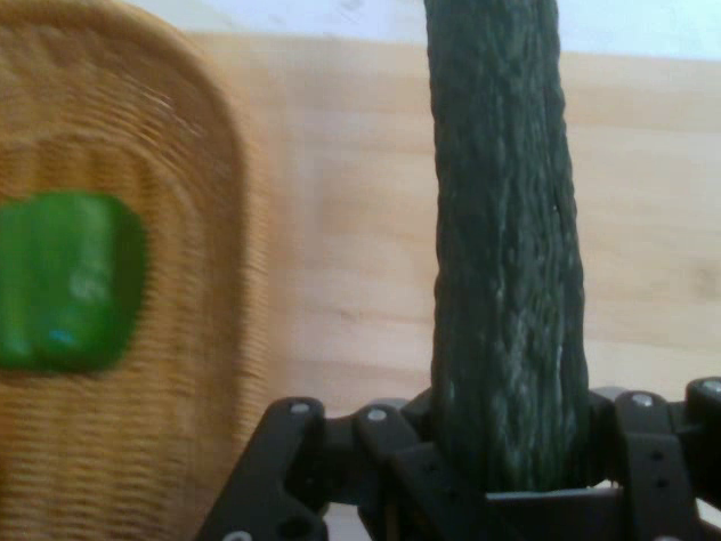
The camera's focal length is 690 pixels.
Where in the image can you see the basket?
(x=165, y=224)
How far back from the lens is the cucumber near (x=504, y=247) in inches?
5.7 inches
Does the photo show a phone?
No
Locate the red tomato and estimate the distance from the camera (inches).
I can't see the red tomato here.
